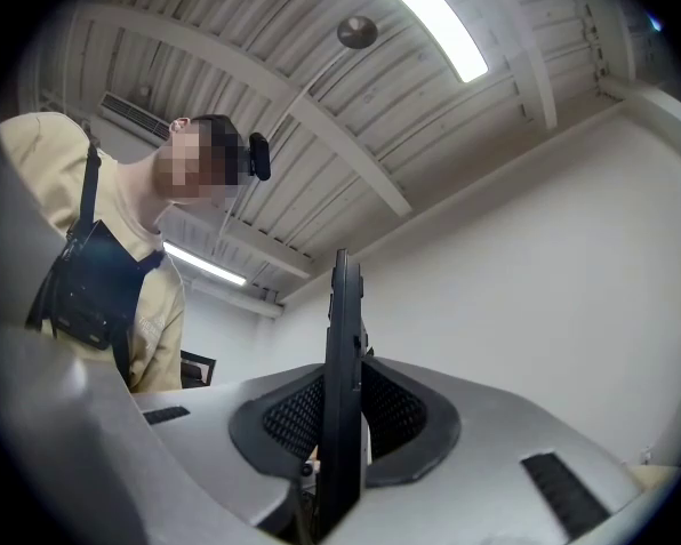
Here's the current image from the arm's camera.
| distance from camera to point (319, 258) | 262.4 cm |
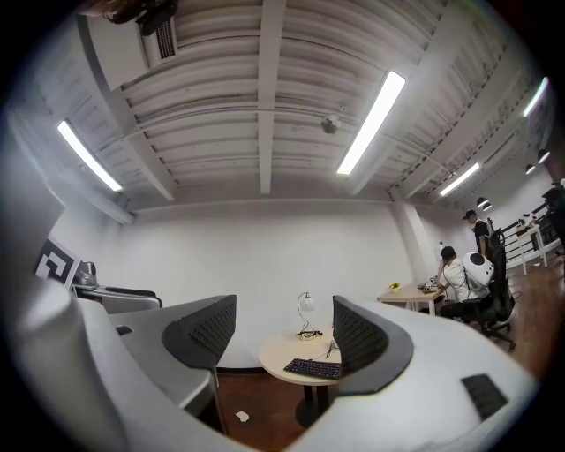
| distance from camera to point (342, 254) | 209.8 cm |
